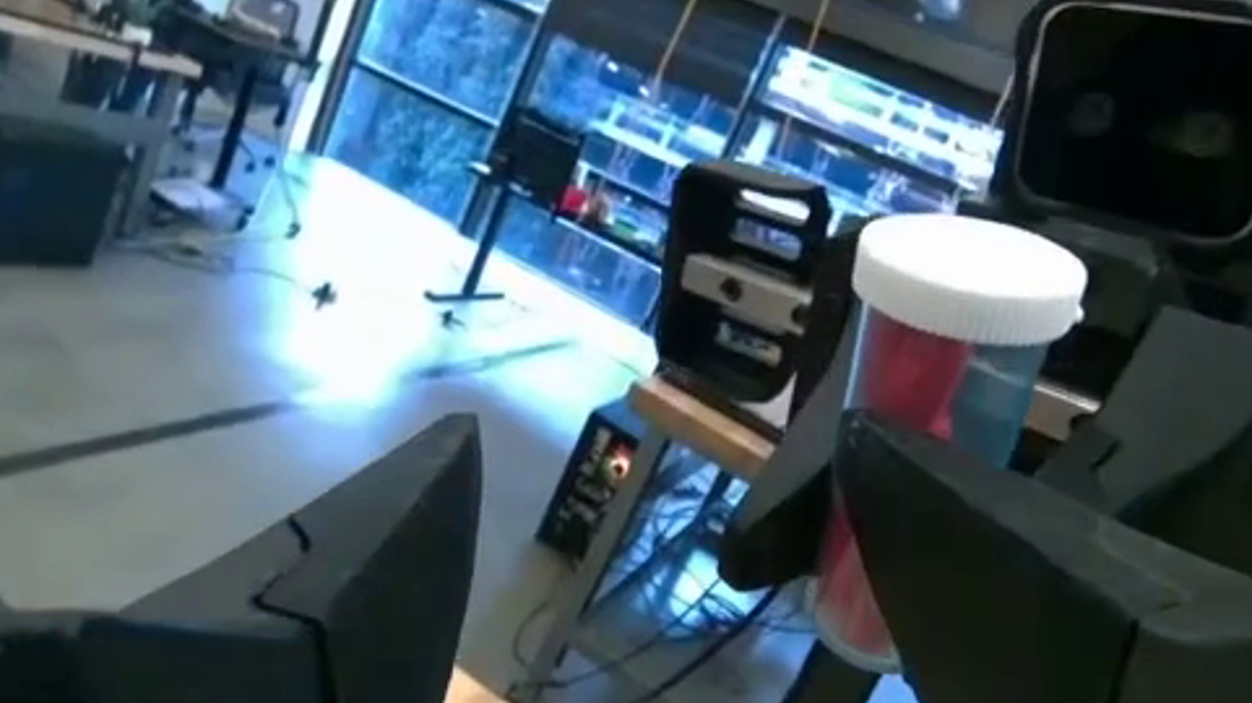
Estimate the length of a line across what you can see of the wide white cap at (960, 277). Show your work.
Physical size ≈ 2.4 cm
Edge pixels: (858, 257), (1078, 301)
Size in pixels = √((1078 - 858)² + (301 - 257)²) = 224 px
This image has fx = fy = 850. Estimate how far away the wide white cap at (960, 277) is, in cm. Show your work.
Depth = focal length · physical size / size in pixels = 850 · 2.4 / 224 = 9.1 cm
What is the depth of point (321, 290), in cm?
384.7
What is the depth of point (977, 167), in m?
4.344
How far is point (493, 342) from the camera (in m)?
4.138
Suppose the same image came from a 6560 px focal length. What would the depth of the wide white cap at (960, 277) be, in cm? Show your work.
Depth = focal length · physical size / size in pixels = 6560 · 2.4 / 224 = 70.3 cm
